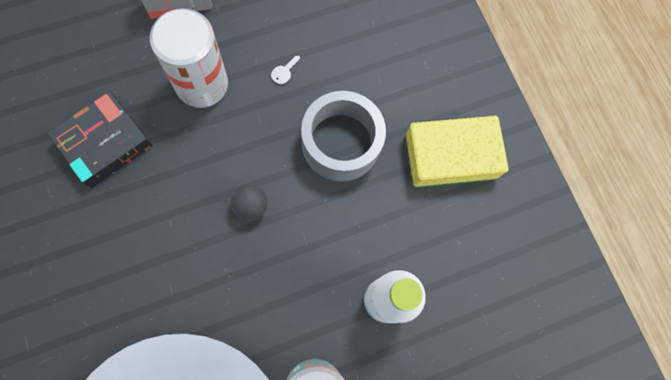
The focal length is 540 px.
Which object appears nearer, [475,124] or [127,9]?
[475,124]

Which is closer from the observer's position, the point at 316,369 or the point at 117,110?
the point at 316,369

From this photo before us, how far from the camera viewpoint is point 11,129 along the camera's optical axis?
654mm

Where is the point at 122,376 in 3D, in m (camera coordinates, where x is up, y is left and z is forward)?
(-0.202, 0.231, 0.581)

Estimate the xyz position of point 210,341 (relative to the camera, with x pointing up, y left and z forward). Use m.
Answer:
(-0.166, 0.138, 0.589)

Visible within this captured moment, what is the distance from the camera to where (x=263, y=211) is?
2.038ft

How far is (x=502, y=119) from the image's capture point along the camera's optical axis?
2.279 feet

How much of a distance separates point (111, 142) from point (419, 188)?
37.3cm

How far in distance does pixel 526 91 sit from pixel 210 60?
3.436 feet

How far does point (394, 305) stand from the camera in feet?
1.67

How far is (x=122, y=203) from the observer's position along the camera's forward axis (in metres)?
0.64

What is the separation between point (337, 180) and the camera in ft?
2.16

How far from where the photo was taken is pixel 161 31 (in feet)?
1.85

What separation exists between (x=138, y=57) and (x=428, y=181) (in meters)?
0.40

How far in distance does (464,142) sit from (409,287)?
8.59 inches

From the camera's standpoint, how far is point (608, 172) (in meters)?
1.36

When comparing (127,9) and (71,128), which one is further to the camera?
(127,9)
